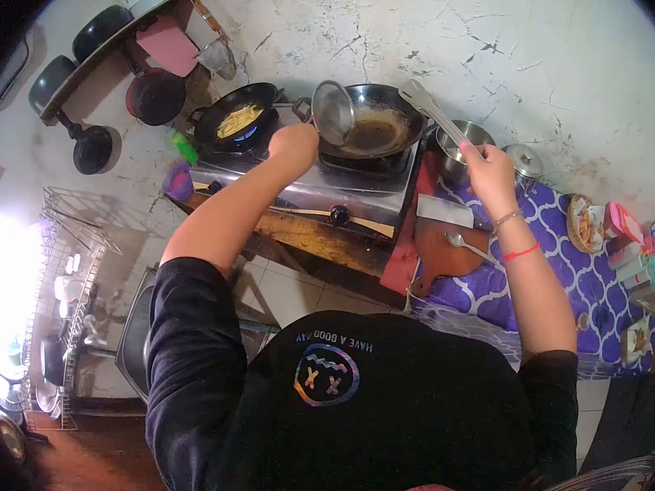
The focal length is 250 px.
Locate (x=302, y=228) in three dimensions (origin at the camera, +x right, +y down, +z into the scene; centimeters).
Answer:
(-6.9, -4.7, 69.6)

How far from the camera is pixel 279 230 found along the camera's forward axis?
709mm

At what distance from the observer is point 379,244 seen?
626 mm

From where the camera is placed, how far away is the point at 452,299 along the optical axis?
54.0 cm

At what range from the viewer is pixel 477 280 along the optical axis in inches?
21.23

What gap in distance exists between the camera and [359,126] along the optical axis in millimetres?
607

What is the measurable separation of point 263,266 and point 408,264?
1224 mm

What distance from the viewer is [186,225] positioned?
258 mm

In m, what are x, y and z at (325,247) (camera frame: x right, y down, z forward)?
(-0.005, 0.007, 0.661)

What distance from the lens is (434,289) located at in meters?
0.555

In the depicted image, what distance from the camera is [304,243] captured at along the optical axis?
67.6 centimetres

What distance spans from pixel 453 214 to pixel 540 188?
0.385 m

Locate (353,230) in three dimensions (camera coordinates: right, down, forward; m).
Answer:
(0.068, -0.039, 0.658)

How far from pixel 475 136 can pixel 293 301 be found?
50.52 inches

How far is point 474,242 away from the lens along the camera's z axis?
0.556 metres
